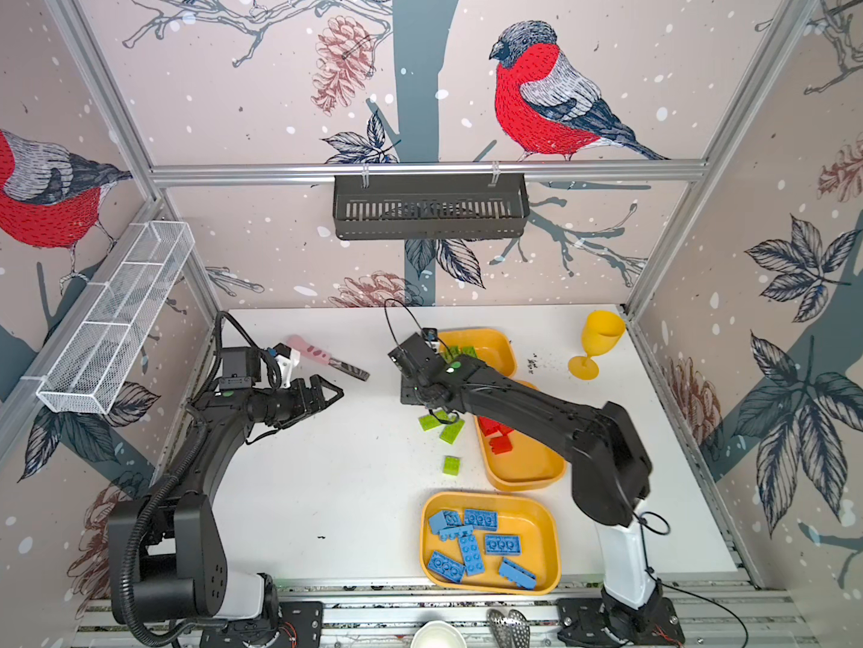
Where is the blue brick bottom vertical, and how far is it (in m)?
(451, 533), 0.823 m
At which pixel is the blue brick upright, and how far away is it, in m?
(473, 562), 0.799 m
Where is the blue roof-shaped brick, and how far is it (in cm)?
(439, 520), 83.1 cm
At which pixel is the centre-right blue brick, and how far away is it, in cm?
(497, 544), 81.3 cm
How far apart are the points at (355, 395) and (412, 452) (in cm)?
21.9
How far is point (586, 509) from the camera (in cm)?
55.8
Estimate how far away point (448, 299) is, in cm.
127.2
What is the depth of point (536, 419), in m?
0.567
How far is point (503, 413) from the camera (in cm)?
61.0
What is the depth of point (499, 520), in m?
0.865
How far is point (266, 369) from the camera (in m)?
0.797
